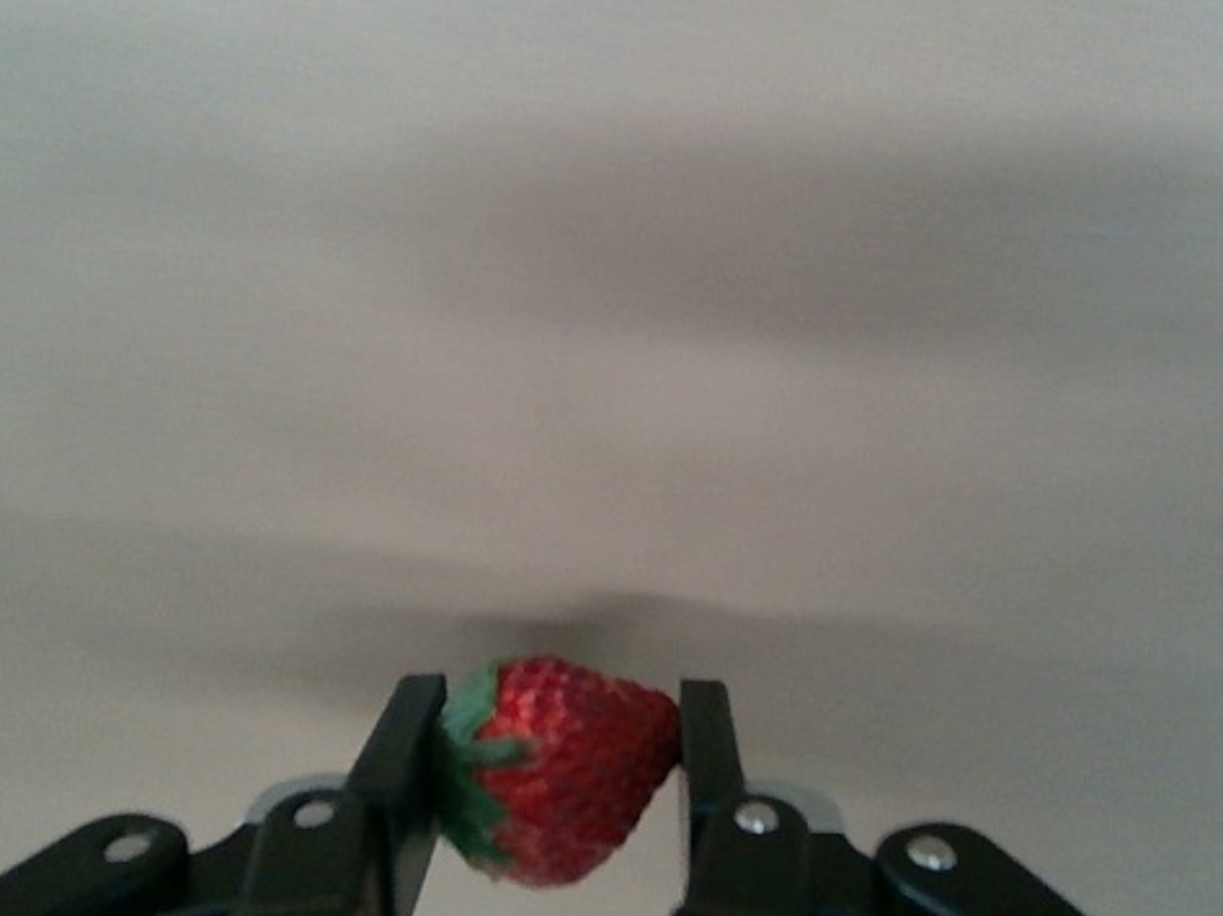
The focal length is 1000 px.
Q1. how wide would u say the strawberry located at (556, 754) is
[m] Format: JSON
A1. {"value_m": 0.032}

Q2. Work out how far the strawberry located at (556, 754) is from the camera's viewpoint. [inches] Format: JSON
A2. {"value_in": 5.3}

